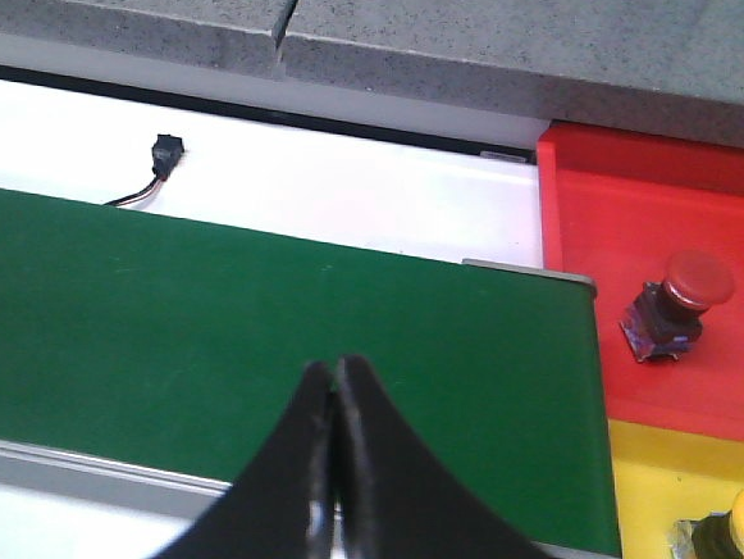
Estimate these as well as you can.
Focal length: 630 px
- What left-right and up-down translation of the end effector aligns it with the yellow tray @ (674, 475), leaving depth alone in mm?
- right by 195mm, down by 188mm
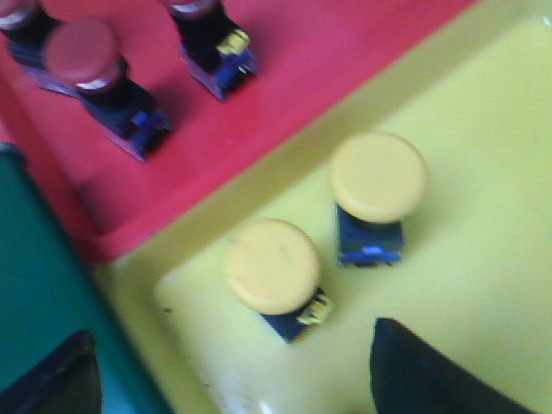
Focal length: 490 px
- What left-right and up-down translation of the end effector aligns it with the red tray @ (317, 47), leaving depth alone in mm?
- right by 51mm, up by 68mm
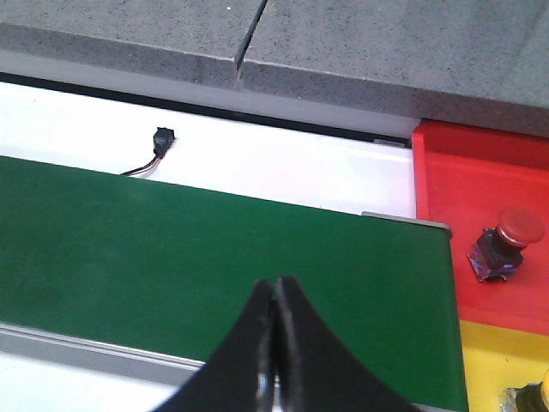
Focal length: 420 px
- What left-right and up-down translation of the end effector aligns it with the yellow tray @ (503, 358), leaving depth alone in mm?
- right by 195mm, down by 188mm
